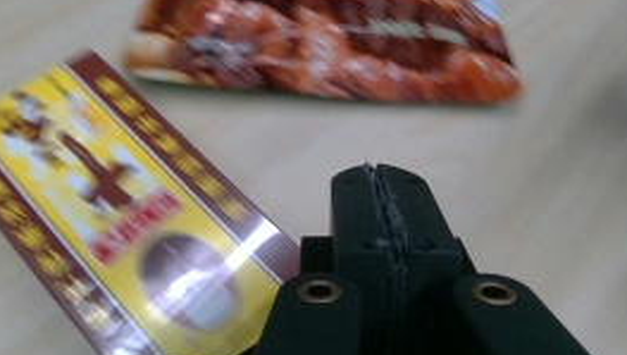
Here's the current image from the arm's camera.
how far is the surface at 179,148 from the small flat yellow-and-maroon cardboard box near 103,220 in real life I'd say 32 millimeters.
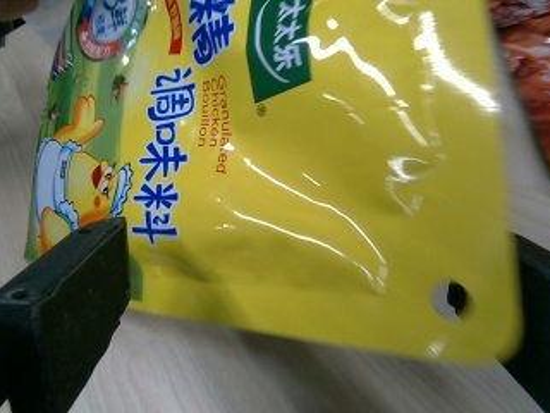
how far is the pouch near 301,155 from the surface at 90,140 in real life I'd say 91 millimeters.
